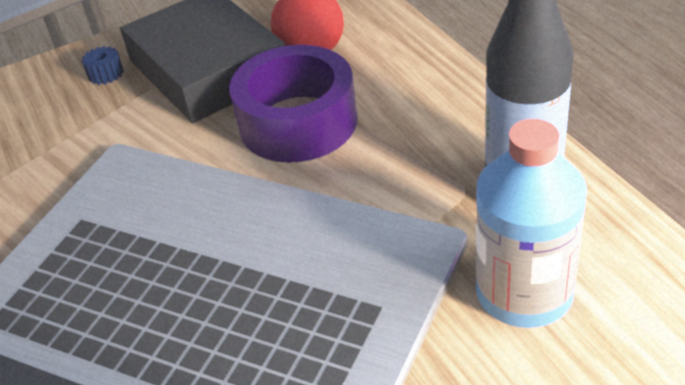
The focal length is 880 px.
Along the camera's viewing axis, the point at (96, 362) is 60.9 cm out.
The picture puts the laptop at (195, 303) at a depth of 63.8 cm.
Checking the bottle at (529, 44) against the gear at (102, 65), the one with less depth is the bottle.
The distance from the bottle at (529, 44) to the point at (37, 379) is 37.6 cm.
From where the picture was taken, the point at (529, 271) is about 56.8 cm away.
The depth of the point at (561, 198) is 53.9 cm.
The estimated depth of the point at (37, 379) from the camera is 54.4 cm.
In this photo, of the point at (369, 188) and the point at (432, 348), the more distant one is the point at (369, 188).
